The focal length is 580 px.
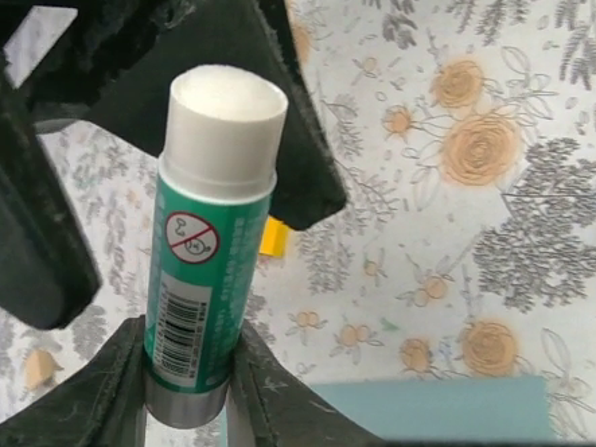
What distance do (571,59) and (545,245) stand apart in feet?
0.30

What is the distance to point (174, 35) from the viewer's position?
12.7 centimetres

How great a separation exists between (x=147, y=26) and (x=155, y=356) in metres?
0.07

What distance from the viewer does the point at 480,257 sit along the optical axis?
322 millimetres

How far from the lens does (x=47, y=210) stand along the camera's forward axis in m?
0.06

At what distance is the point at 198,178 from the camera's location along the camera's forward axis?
3.33 inches

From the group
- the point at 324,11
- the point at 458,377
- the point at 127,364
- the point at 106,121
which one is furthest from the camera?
the point at 324,11

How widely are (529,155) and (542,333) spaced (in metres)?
0.09

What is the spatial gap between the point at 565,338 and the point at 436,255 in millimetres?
76

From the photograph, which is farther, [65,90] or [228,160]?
[65,90]

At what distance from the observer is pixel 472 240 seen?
0.33m

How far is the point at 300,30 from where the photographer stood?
435 millimetres

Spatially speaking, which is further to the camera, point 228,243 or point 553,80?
point 553,80

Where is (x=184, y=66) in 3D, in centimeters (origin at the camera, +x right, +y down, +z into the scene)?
(-2.5, -3.5, 12.9)

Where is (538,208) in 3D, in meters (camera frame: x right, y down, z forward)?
(0.116, -0.007, 0.310)

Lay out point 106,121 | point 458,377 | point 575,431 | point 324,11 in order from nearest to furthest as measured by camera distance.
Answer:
point 106,121 → point 575,431 → point 458,377 → point 324,11

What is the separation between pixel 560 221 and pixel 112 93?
0.24 m

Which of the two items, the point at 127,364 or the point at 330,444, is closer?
the point at 330,444

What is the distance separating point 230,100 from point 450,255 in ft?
0.88

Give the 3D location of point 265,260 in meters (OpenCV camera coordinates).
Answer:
(-0.024, 0.027, 0.414)

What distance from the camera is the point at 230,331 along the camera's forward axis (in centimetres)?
10.8

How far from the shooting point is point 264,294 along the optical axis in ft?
1.34

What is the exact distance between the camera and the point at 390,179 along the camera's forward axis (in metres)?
0.36
